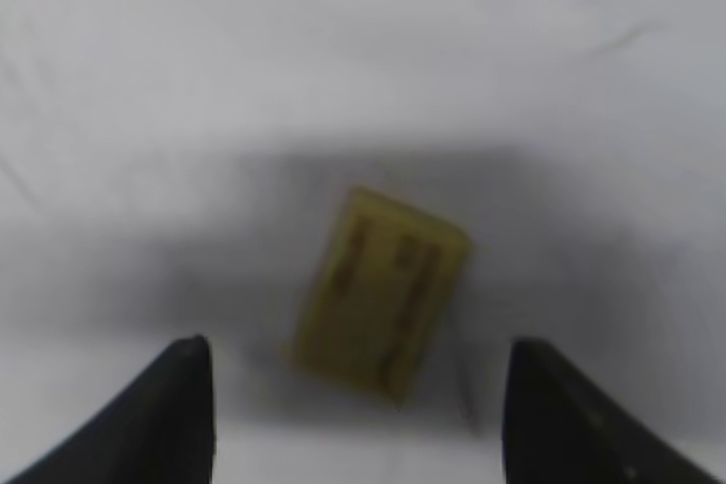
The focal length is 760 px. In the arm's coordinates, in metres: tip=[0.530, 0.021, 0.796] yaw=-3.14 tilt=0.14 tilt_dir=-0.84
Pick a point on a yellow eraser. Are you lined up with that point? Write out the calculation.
Yellow eraser: pixel (383, 294)
Going straight down, the gripper lands at: (365, 355)
Error right in the image ≈ 0.003 m
Error up in the image ≈ 0.012 m
Image right, in the arm's axes = (cos(yaw), sin(yaw)) = (cos(-3.14), sin(-3.14)) = (-1.000, -0.002)
Image up, in the arm's axes = (-sin(yaw), cos(yaw)) = (0.002, -1.000)
Move = error right × image right + error up × image up = 0.003 × (-1.000, -0.002) + 0.012 × (0.002, -1.000) = (-0.003, -0.012) m
New position = tip + move = (0.530, 0.021) + (-0.003, -0.012) = (0.527, 0.009) m
Length of the move = √((-0.003)² + (-0.012)²) = 0.012 m
Lined up (within 0.02 m)? 0.012 < 0.02, so yes
